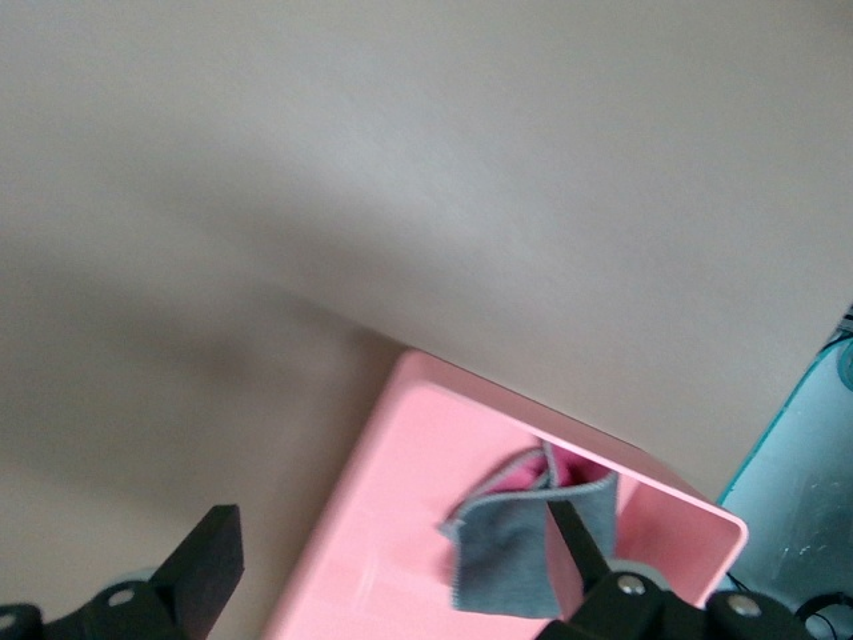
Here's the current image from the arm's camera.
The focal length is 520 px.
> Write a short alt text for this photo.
Black gripper fingers reach over a pink container with a folded cloth inside.
> What direction, left or right, puts the gripper in line with the cloth at pixel (x=527, y=547)?
Hmm, right.
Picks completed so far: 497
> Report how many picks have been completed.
497 picks
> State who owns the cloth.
Can't tell from the photo.
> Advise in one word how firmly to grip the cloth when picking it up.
Gently
> In the wrist camera image, does the gripper need to move up or down to point straight at the cloth at pixel (x=527, y=547)?
Down in the wrist-cam view.
> Project the fingertip-to-bin at pixel (x=400, y=506) vector onto the approach axis: how long is it?
0.233m more.
